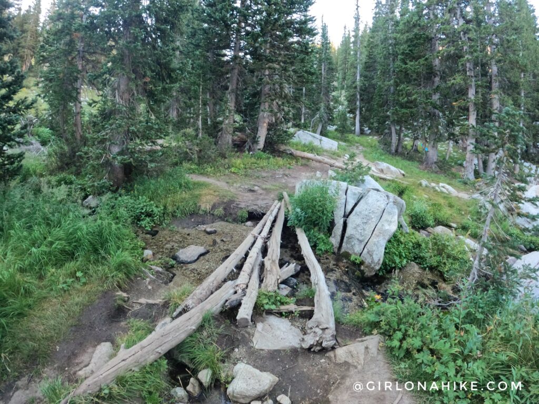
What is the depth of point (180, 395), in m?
3.98
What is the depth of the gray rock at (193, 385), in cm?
410.5
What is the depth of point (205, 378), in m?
4.21
